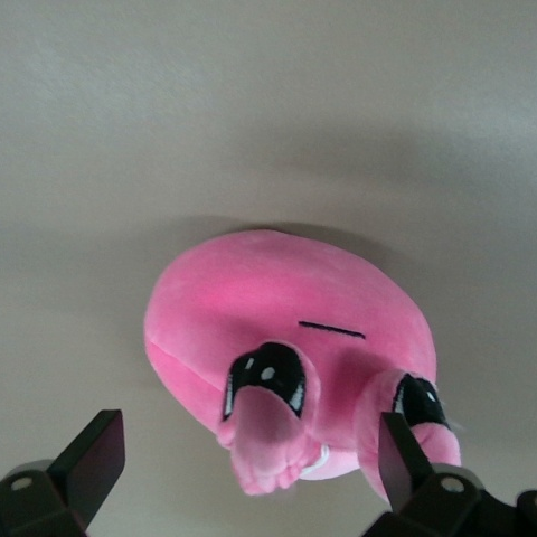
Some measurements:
the pink toy at [281, 338] side-to-side offset: 12 millimeters right
depth of the pink toy at [281, 338]: 221 millimeters
EE vertical move in image to aim at the pink toy at [281, 338]: up
